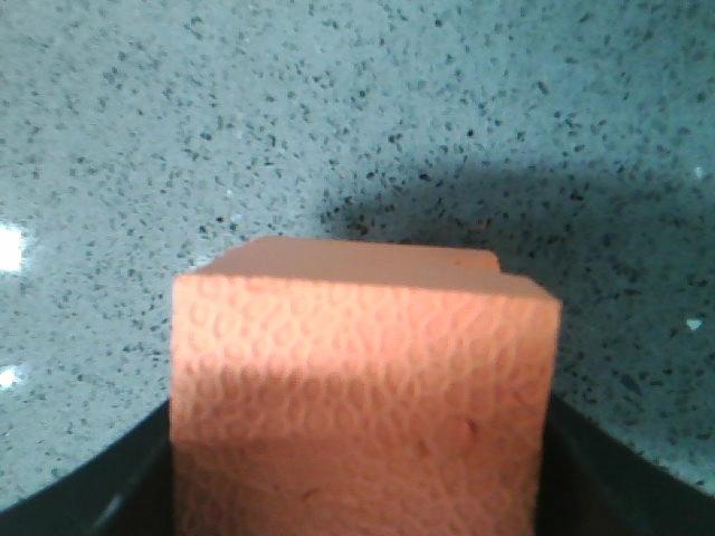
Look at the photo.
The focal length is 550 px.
Operator: If you stretched a string from the point at (610, 251) straight to the point at (218, 452), how long would it be? I need it in centimetres.
Robot: 10.6
Operator: the depth at the point at (558, 431)? I need it in centimetres.
Robot: 8.4
Operator: Who is nearer to the camera, the point at (306, 354) or the point at (9, 457)?
Robot: point at (306, 354)
Operator: Measure how far the point at (446, 270) and the point at (355, 155) are from each other. I need it in centimetres.
Robot: 6.4
Operator: For this photo, is the point at (610, 251) or the point at (446, 270) closer to the camera?
Robot: point at (446, 270)
